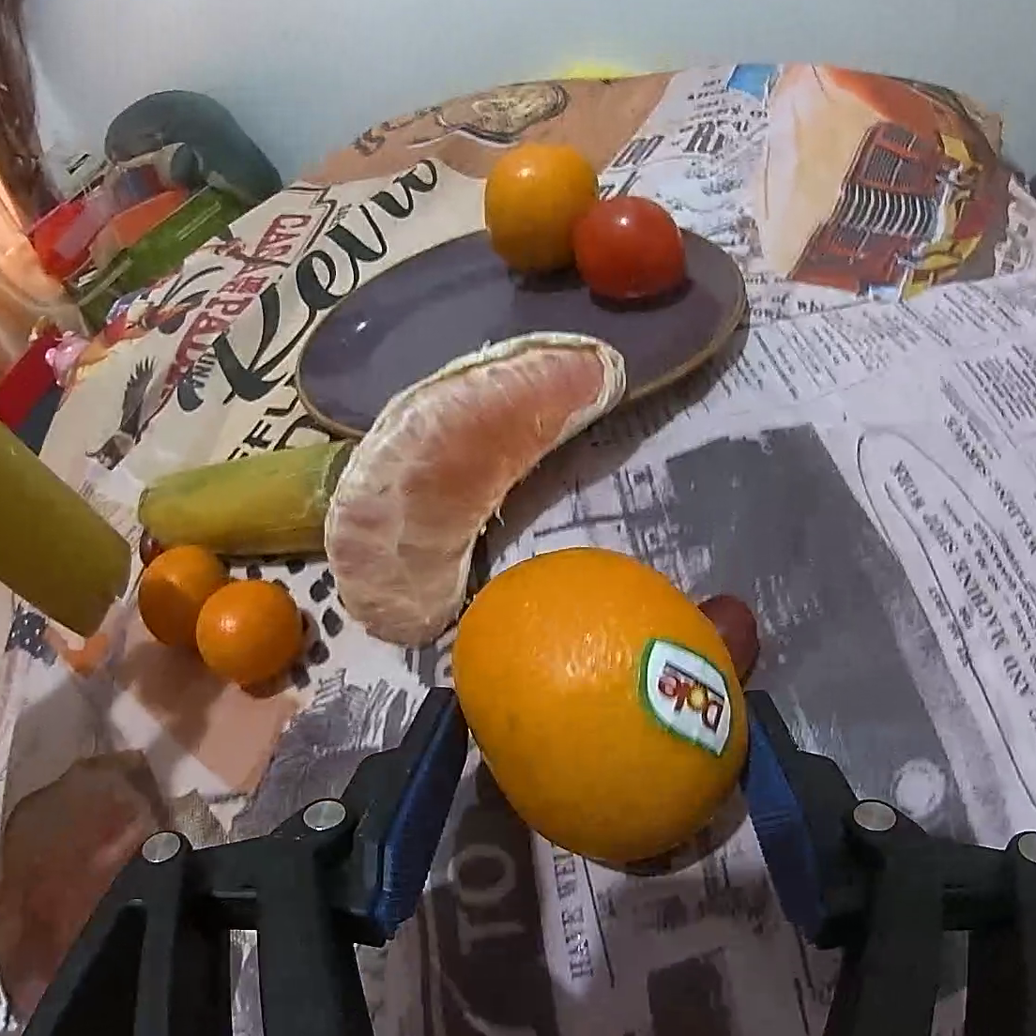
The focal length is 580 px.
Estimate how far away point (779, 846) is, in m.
0.08
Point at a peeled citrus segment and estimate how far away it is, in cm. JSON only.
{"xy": [447, 450], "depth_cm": 15.0}
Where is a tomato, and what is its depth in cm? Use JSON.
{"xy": [629, 243], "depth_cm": 21.2}
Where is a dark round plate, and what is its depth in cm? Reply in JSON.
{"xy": [447, 302], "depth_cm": 26.0}
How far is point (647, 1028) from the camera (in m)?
0.09
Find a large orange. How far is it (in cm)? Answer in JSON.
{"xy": [598, 688], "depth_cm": 8.6}
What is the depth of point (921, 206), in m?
0.25
